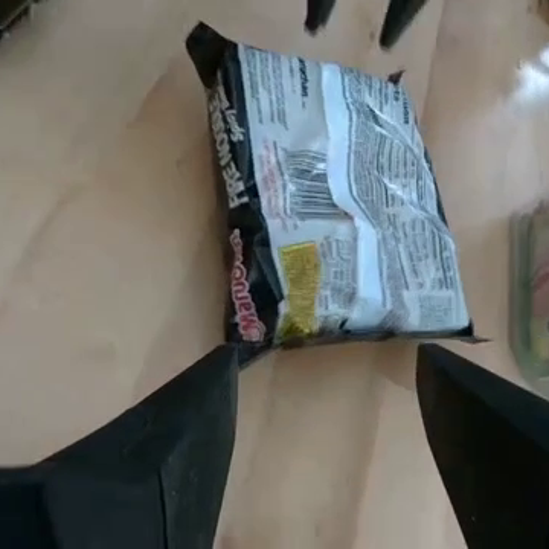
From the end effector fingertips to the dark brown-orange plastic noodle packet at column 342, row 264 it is 2.8 in.
